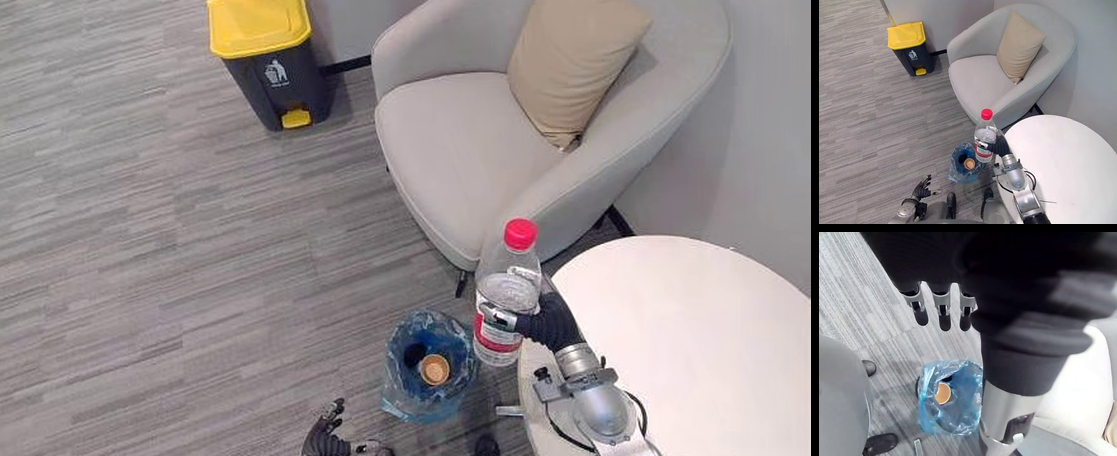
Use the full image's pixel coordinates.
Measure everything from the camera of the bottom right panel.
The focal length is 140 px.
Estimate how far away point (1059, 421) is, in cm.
45.4
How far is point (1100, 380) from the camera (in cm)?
67.0
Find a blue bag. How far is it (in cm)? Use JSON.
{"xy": [963, 400], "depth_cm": 52.0}
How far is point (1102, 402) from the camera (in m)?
0.66
